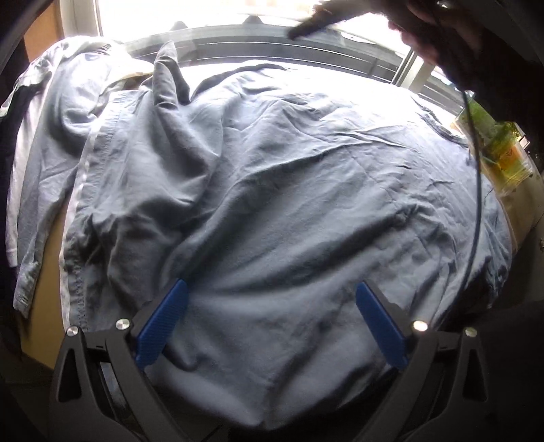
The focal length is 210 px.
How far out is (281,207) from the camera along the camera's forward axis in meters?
0.138

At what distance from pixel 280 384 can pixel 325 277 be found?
7.1 cm

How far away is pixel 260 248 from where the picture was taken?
12.5cm

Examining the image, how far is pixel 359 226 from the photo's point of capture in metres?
0.135

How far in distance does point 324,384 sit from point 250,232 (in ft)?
0.347

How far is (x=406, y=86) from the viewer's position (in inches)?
15.91

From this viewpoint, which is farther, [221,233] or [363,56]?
[363,56]

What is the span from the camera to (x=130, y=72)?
0.172 m

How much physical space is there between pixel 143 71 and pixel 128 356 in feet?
1.037

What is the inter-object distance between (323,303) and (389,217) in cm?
8.6

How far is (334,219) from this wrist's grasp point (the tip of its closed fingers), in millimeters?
56

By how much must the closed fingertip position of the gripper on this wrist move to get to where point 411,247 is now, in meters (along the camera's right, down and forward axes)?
(0.113, -0.015, 0.012)

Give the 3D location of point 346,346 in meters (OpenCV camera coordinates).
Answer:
(0.045, 0.076, 0.107)

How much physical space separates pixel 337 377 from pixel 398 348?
0.195ft

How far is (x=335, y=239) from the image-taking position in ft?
0.422

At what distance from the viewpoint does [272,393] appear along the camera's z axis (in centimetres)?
8.9

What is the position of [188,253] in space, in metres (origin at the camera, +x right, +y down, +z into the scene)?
(-0.048, 0.017, 0.110)

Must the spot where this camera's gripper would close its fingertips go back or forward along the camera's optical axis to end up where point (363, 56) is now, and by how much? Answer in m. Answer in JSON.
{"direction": "forward", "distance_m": 0.333}

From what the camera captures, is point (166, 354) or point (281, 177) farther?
point (281, 177)

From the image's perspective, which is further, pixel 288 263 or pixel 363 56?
pixel 363 56

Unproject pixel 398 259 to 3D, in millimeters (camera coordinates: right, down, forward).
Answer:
(94, 28, 136)

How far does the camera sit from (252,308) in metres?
0.109

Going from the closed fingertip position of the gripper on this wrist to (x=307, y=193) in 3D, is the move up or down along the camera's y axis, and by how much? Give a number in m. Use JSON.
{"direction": "up", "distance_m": 0.055}

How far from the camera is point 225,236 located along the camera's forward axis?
0.398ft

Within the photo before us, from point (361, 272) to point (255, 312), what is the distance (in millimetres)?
73

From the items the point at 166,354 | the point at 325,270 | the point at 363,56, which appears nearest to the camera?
the point at 166,354

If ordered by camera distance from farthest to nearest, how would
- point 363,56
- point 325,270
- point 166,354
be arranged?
1. point 363,56
2. point 325,270
3. point 166,354
